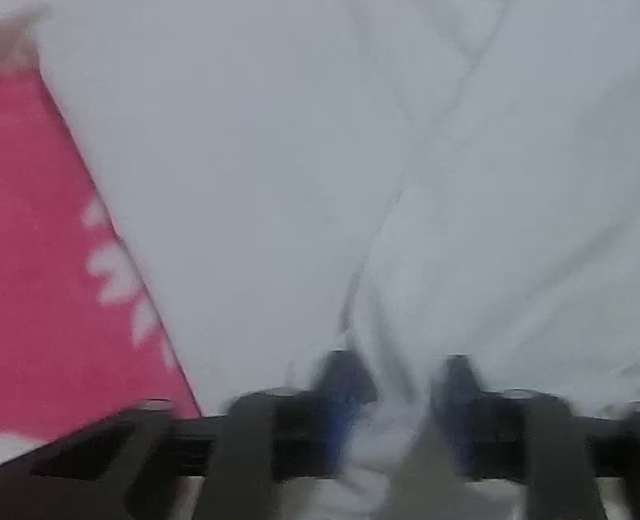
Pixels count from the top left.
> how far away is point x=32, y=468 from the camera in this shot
8 cm
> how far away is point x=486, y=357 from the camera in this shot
16 cm
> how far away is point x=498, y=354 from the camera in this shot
16 cm
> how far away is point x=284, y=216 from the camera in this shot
19 cm
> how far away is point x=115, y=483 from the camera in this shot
7 cm
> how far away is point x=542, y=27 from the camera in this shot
25 cm
